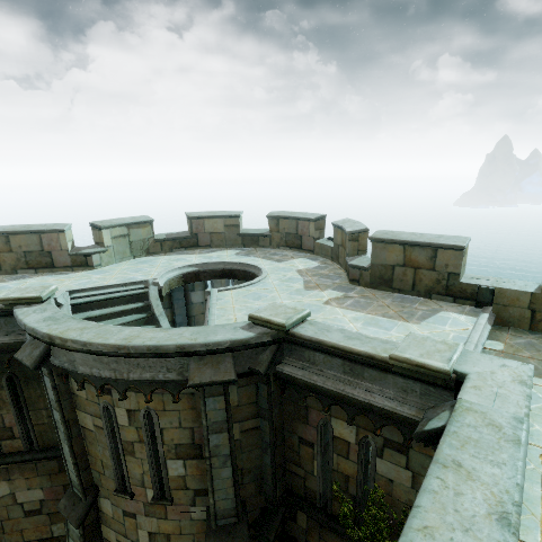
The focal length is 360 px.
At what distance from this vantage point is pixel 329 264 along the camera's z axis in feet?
41.9

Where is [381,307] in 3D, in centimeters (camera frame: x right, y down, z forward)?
(271, 90, 857)

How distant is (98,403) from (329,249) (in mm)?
8735

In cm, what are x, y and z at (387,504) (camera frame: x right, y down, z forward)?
(236, 474, 689)

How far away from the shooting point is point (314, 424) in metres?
7.61

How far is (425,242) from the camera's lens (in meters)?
8.69

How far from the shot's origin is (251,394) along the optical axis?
307 inches

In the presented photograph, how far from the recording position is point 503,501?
3086 millimetres

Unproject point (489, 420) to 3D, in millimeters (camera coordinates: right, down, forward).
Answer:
(2692, 1848, 4150)

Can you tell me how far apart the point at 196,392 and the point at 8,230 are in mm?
9241

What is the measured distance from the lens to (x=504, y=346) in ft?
23.2

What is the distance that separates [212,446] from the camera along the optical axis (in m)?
7.55

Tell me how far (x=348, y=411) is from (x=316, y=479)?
92.4 inches

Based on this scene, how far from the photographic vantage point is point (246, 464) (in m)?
8.19

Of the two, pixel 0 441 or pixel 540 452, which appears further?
pixel 0 441

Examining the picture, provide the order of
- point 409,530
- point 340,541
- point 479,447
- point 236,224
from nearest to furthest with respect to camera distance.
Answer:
point 409,530
point 479,447
point 340,541
point 236,224

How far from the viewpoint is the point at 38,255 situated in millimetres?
12679

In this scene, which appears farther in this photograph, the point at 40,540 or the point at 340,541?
the point at 40,540

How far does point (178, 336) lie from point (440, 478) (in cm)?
519

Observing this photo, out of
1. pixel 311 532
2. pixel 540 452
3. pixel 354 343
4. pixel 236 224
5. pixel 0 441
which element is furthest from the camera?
pixel 236 224

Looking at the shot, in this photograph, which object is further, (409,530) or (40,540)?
(40,540)

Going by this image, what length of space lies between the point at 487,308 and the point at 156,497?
29.1 feet

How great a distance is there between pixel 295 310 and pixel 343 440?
2871mm
